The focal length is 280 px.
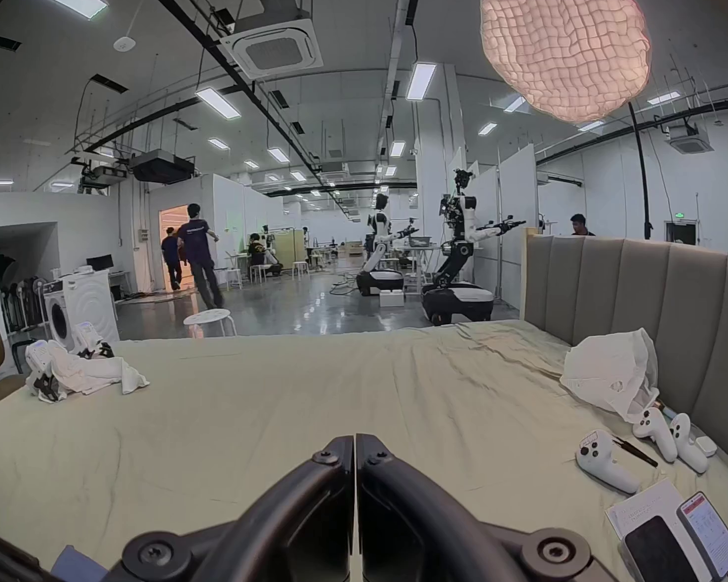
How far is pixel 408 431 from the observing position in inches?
18.20

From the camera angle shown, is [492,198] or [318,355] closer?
[318,355]

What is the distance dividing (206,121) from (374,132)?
14.282 feet

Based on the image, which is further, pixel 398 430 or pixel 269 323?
pixel 269 323

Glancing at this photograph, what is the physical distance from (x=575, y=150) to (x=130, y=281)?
1222.9 cm

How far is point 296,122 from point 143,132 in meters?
4.093

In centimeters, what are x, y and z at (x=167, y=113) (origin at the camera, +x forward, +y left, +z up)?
(377.3, 360.3, 341.5)

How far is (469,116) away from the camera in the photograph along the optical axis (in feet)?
19.324

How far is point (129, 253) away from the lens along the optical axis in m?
5.683

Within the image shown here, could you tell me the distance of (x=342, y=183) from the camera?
7172 millimetres

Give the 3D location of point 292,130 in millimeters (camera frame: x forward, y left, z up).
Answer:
(6854, 1927, 4429)

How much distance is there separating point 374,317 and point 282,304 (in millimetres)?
1673

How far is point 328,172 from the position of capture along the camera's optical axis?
718.0cm

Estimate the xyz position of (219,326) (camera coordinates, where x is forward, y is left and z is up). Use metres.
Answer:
(1.565, 0.880, -0.200)

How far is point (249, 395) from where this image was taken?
0.604 metres

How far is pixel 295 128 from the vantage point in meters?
6.772

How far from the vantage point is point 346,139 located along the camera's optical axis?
23.338 ft

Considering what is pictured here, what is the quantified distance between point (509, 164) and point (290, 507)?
11.559 feet

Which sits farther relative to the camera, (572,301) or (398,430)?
(572,301)

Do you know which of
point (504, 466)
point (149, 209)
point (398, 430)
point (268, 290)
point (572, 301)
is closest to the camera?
point (504, 466)

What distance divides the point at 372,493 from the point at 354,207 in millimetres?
7430

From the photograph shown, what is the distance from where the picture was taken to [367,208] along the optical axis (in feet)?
23.388

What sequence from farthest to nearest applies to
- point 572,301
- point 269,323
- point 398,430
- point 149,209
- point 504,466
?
point 149,209 > point 269,323 > point 572,301 > point 398,430 > point 504,466
